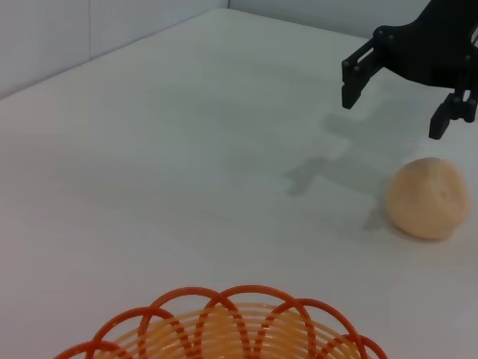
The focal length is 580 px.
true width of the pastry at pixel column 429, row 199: 6.2cm
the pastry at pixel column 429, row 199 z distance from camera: 43.4cm
